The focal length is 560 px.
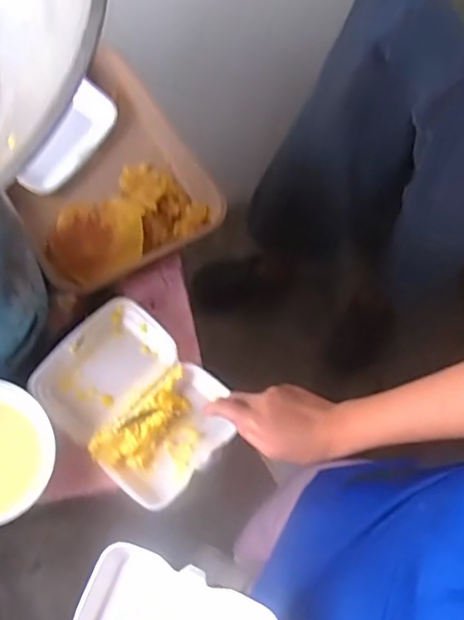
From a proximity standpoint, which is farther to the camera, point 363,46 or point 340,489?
point 363,46

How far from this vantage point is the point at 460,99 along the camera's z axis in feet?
2.644

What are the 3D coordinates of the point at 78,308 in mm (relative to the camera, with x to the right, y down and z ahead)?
(-204, 1, 731)

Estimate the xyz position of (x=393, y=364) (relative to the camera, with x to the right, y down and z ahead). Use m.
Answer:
(0.452, 0.173, 1.683)

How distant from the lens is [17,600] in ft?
3.788

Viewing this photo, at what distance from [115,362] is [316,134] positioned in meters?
0.470

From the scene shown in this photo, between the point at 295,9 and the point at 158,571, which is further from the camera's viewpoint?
the point at 295,9

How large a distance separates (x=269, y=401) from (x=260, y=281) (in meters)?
1.006

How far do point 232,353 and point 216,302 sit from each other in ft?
0.538

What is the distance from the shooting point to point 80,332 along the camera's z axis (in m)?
0.691

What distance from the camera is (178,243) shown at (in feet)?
2.556

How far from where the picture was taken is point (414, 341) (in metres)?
1.656

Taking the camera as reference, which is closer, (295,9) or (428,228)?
(428,228)

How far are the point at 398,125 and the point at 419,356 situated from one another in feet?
3.060

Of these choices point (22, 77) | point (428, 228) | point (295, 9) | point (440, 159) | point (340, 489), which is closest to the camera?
point (22, 77)

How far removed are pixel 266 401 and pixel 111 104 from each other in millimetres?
523

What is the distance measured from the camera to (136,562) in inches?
19.11

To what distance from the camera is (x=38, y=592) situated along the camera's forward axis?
1.170 meters

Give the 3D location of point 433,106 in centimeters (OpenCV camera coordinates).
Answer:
(24.8, -24.4, 83.0)

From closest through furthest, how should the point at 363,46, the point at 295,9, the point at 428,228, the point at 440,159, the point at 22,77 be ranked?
the point at 22,77, the point at 363,46, the point at 440,159, the point at 428,228, the point at 295,9

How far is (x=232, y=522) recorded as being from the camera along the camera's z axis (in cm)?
126.3

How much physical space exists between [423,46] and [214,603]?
671 mm

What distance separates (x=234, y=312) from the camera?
158.8 centimetres
